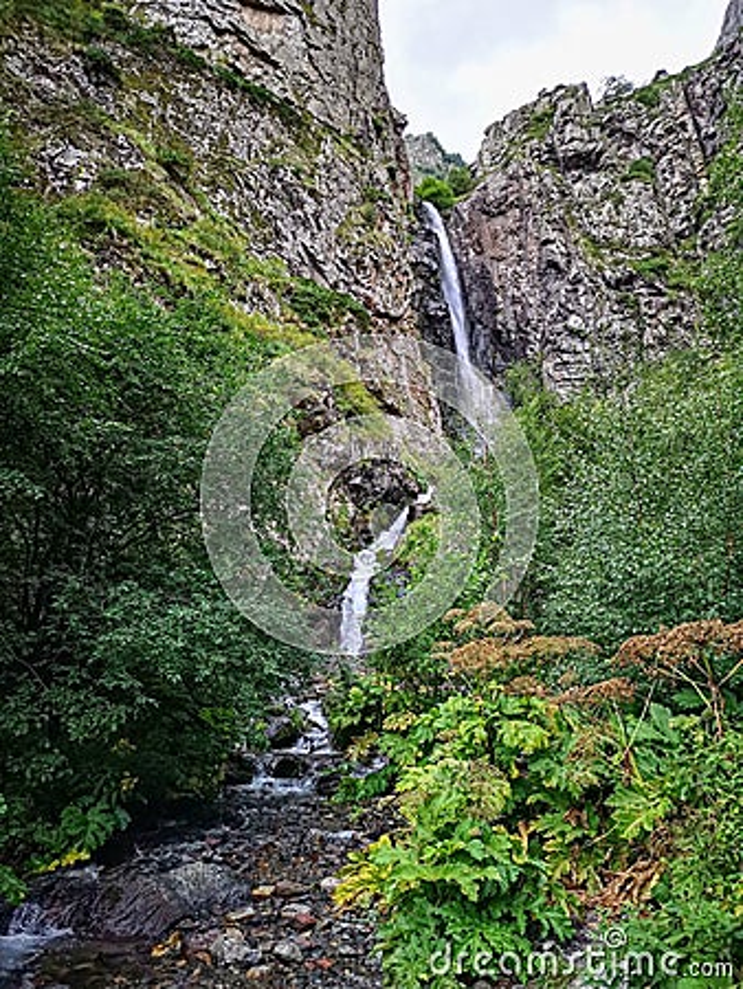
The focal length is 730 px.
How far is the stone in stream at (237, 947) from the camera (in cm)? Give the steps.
Edge pixels: (221, 931), (251, 964)
Real span ≈ 28.1 cm
Span in pixels = √((251 − 221)² + (964 − 931)²) = 45 px
Depth = focal length × real span / span in pixels = 730 × 28.1 / 45 = 455.8 cm
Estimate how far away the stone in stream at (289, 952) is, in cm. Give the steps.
Edge pixels: (271, 951), (302, 951)
Real span ≈ 18.7 cm
Span in pixels = 302 − 271 = 31 px
Depth = focal length × real span / span in pixels = 730 × 18.7 / 31 = 440.4 cm
